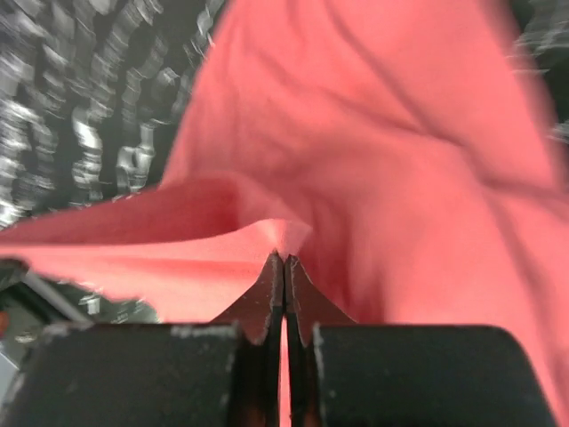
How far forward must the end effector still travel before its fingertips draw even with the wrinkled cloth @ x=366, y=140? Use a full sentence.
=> Looking down the gripper's axis, the fingertips are behind the wrinkled cloth @ x=366, y=140 by 10 centimetres.
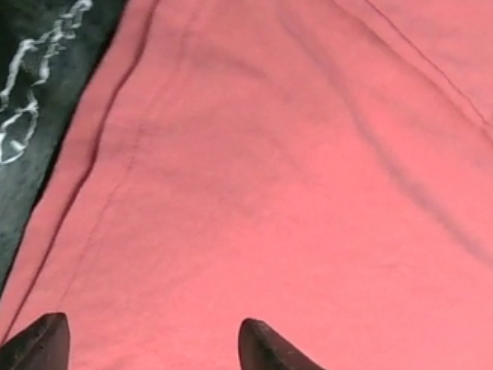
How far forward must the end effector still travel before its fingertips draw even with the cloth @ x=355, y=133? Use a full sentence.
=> Looking down the gripper's axis, the fingertips are behind the cloth @ x=355, y=133 by 14 centimetres.
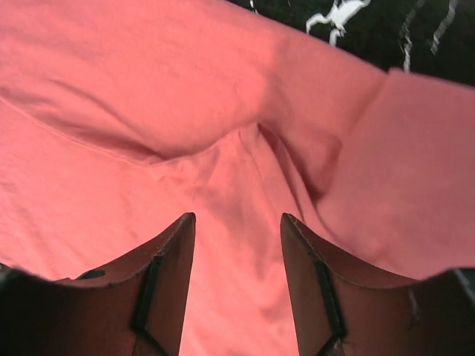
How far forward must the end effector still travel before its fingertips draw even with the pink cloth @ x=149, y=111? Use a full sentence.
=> Looking down the gripper's axis, the fingertips are behind the pink cloth @ x=149, y=111 by 10 centimetres.
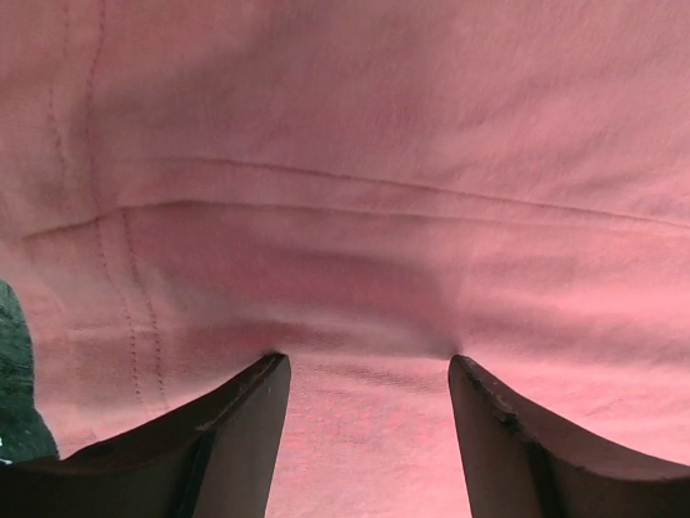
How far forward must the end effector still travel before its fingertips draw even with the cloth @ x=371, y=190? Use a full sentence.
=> Looking down the gripper's axis, the fingertips are behind the cloth @ x=371, y=190 by 2 centimetres.
